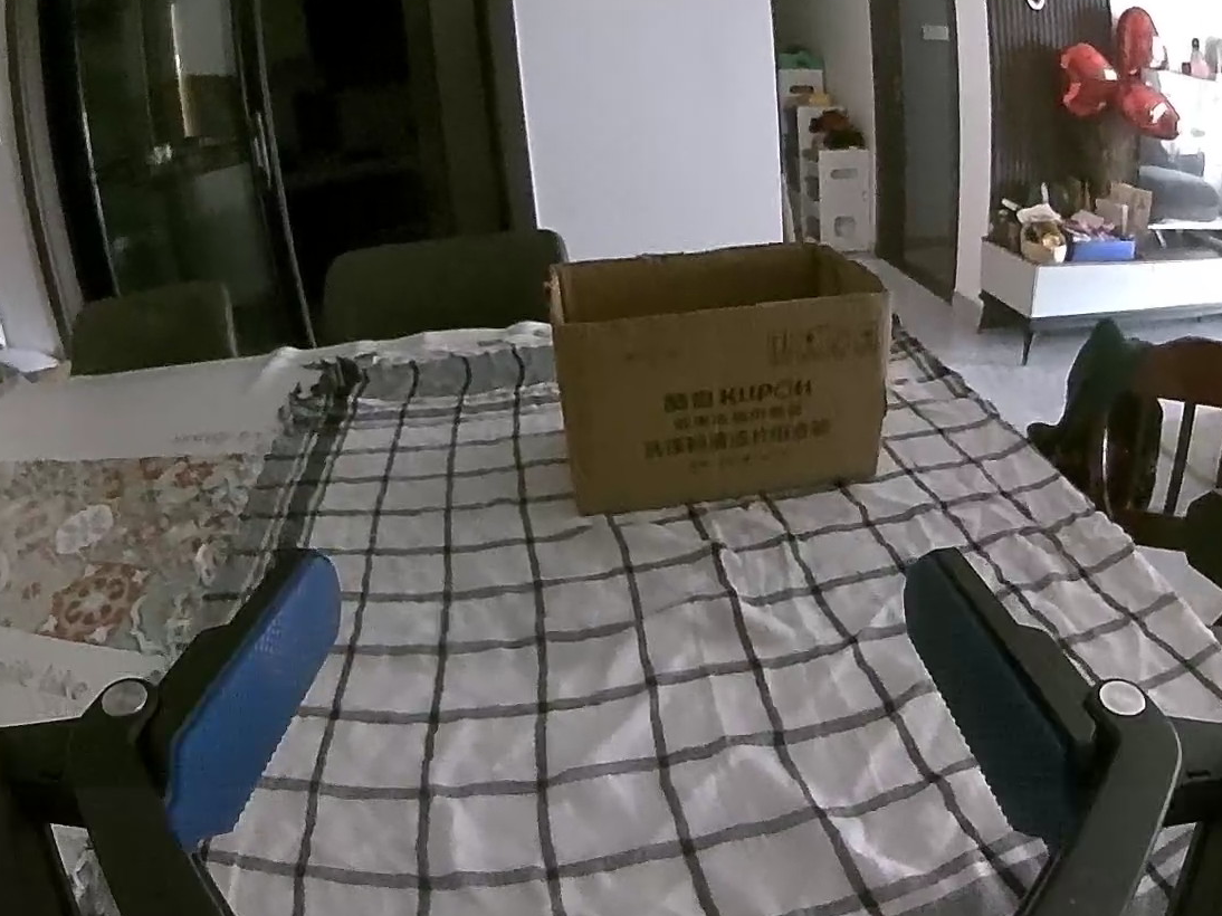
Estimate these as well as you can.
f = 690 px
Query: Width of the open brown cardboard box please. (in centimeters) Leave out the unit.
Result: 22.8
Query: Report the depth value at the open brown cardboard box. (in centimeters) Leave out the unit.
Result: 45.3
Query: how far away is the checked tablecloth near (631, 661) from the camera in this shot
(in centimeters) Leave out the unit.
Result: 35.7
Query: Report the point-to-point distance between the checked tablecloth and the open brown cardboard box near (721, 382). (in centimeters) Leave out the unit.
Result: 19.0
